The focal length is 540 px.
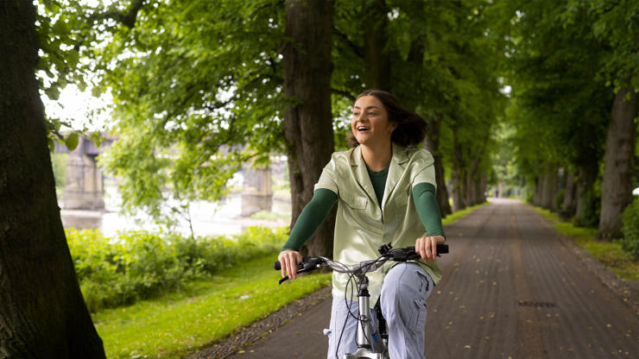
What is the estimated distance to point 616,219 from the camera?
628 inches

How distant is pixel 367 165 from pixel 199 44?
974cm

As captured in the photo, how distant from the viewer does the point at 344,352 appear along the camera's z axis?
2.60 metres

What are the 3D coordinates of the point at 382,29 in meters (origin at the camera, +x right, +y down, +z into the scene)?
(1.77, -4.23, 15.16)

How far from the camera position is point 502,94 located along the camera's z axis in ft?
87.8

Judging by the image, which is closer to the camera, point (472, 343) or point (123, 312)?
point (472, 343)

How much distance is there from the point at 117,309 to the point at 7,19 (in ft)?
29.8

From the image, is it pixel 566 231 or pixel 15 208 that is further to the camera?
pixel 566 231

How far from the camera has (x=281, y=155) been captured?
52.9ft

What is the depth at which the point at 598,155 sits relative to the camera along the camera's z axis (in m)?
21.0

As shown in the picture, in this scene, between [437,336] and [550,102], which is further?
[550,102]

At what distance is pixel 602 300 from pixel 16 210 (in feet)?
25.6

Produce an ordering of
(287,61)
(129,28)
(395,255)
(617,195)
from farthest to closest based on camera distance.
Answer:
(617,195), (287,61), (129,28), (395,255)

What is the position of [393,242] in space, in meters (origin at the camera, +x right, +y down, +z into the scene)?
(0.38, 0.32, 2.76)

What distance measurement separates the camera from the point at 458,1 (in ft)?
55.2

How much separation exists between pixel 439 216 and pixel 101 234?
50.5ft

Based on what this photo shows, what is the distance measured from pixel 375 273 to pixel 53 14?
5.31 metres

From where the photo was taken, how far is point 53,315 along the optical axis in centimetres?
388

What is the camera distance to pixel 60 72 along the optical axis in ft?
17.5

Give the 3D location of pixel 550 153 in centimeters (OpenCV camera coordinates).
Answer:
(993, -113, 2308)

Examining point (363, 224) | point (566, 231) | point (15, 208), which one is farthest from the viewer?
point (566, 231)

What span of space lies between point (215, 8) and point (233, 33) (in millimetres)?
968

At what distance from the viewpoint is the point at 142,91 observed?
14.1 meters
